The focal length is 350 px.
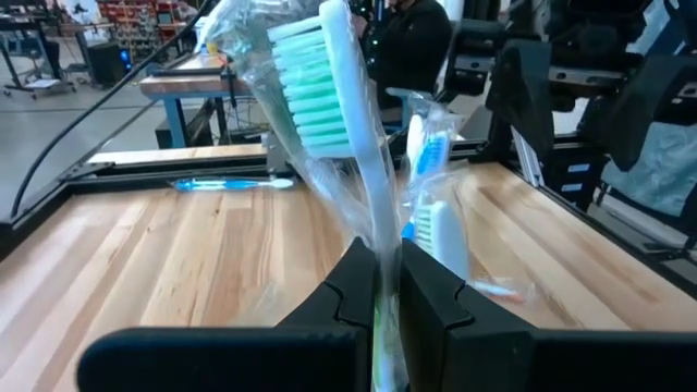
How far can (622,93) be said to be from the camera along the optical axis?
235 millimetres

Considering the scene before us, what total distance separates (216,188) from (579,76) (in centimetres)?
49.7

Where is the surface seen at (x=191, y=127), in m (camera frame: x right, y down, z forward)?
(-0.757, -0.337, 1.669)

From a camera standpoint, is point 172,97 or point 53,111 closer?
point 172,97

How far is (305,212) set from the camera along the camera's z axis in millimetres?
502

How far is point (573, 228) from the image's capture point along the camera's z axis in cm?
46.3

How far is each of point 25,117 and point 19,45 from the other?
110.8cm

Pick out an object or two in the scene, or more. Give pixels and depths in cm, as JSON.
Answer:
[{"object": "green-bristled toothbrush", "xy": [326, 98], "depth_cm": 9.0}]

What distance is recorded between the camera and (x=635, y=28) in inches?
9.16

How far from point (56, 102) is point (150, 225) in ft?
16.626

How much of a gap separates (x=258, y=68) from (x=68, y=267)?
1.441 ft

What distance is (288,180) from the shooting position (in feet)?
1.858

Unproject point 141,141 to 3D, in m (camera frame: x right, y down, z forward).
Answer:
(-1.842, -0.510, 3.080)

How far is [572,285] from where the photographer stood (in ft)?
1.202

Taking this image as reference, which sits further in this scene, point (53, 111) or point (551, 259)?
point (53, 111)

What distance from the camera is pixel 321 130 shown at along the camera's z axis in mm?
93

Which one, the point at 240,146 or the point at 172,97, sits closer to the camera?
the point at 240,146

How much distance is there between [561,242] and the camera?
1.430 ft
